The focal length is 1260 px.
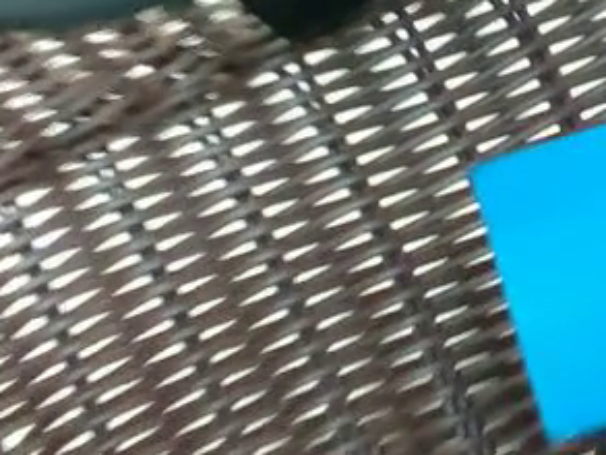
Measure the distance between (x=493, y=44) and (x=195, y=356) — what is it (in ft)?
0.39

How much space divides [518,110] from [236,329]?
97mm

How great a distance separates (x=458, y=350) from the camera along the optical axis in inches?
12.89

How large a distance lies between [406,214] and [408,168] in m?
0.01

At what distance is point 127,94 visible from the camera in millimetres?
347

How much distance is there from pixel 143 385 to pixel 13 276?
0.05 metres

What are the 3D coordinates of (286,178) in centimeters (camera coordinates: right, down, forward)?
(-0.5, -1.4, 35.0)

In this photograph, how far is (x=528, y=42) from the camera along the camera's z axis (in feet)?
1.14

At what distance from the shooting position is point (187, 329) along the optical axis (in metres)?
0.34

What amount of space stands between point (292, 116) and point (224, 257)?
0.04 metres

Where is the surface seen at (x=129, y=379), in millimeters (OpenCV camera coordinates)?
(-46, 41, 340)

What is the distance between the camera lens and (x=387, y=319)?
33.4cm

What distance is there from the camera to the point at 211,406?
1.100 ft

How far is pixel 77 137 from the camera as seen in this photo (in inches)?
14.01

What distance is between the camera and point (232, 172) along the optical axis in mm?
354

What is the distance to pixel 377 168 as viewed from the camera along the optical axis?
13.60 inches

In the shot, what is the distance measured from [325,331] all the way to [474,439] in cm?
4.9

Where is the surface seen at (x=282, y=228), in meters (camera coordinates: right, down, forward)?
(-0.006, 0.000, 0.346)
